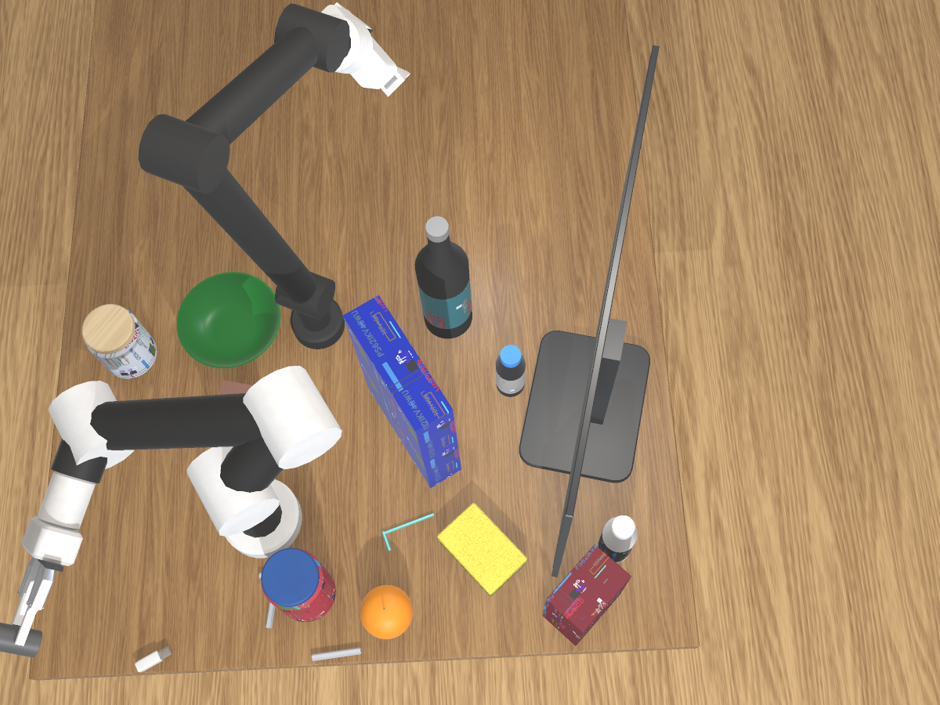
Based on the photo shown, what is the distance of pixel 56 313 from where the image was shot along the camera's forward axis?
272.5 centimetres

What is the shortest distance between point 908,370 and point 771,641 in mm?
735

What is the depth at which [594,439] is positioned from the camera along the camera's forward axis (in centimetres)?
162.4

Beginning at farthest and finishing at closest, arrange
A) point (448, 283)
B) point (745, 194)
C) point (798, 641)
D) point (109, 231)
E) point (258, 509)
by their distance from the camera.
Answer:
point (745, 194)
point (798, 641)
point (109, 231)
point (448, 283)
point (258, 509)

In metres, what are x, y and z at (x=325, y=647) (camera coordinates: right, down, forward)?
(-0.203, 0.414, 1.538)

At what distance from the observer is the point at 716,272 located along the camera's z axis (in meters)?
2.71

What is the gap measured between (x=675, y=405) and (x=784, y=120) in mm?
850

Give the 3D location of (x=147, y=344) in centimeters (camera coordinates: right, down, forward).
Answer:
(-48.8, -1.2, 165.7)

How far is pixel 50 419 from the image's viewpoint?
8.612ft

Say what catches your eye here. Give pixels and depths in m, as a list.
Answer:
- monitor (570, 377): 1.661 m
- plug (152, 659): 1.527 m

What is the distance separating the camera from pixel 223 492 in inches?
54.29

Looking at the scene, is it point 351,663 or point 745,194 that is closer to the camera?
point 351,663

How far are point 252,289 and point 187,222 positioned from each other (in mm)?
183

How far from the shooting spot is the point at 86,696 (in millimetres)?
2391

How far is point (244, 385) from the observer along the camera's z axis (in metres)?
1.65

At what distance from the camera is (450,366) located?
168.4cm

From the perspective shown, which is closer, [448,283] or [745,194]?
[448,283]

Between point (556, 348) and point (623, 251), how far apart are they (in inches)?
7.93
